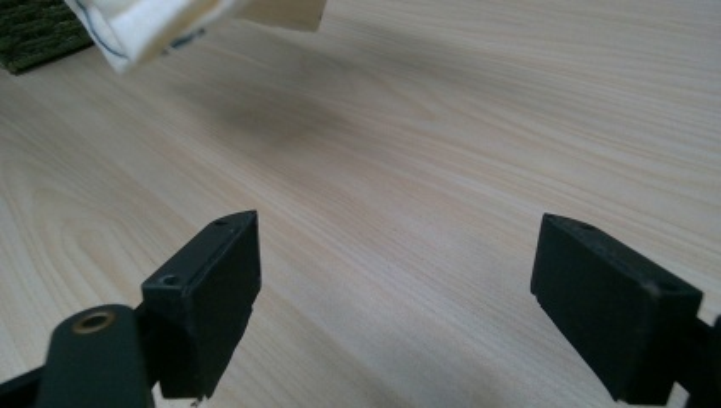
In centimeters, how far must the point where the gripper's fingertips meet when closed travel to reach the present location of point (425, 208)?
6.1

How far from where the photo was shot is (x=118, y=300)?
0.499 feet

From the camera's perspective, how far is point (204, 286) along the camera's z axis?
0.219ft

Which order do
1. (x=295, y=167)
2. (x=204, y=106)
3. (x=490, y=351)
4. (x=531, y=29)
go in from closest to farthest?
(x=490, y=351), (x=295, y=167), (x=204, y=106), (x=531, y=29)

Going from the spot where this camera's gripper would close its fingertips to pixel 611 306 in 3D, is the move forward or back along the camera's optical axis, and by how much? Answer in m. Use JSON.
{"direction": "back", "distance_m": 0.041}

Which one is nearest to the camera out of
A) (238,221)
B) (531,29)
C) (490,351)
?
(238,221)

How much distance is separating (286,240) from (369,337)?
5.8cm

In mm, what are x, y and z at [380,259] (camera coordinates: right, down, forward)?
(9, 23, 154)

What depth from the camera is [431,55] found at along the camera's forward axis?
25.7cm

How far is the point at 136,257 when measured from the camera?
165mm

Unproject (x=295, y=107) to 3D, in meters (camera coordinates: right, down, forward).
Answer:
(-0.040, -0.060, 0.229)

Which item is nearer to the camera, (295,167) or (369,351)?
(369,351)

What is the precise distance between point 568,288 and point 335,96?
185 mm

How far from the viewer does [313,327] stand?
0.138 m

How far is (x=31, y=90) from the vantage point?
0.273 meters

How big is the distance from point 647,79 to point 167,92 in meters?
0.308

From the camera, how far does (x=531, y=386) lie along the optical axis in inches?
4.65

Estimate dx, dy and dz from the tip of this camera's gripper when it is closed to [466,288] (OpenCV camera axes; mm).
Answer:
(33, 24, 30)

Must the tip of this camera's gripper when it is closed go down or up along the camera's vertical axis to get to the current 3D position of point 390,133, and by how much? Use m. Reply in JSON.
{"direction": "up", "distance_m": 0.048}

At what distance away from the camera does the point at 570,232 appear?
8.6cm

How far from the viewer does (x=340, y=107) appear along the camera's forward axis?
0.739 feet

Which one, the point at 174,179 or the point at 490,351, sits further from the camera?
the point at 174,179

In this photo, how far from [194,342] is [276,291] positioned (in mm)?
85

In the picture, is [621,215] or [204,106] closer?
[621,215]

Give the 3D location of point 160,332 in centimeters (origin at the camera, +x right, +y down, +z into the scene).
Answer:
(-3.5, 2.2, 6.5)

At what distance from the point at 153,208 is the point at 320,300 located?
103 mm

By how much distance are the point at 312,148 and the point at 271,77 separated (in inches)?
3.36
